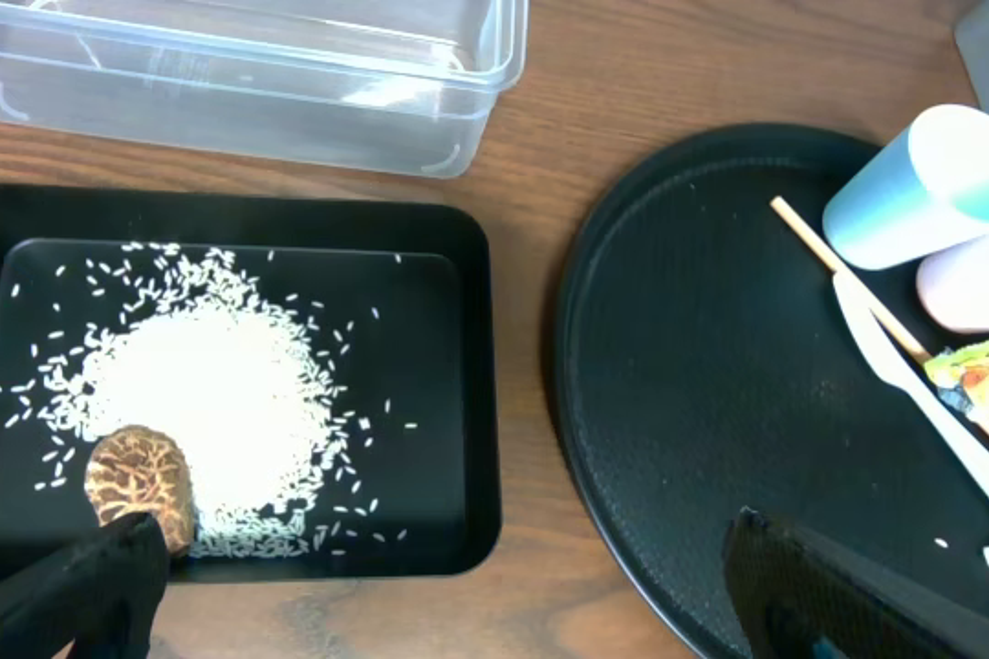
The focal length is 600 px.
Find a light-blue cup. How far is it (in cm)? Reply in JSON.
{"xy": [916, 204], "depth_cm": 32.1}
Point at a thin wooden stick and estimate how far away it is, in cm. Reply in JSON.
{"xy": [799, 226], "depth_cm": 38.9}
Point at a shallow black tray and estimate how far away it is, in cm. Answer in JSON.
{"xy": [726, 409], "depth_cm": 34.4}
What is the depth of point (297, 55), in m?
0.268
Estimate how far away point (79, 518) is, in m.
0.280
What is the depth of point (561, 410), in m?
0.325
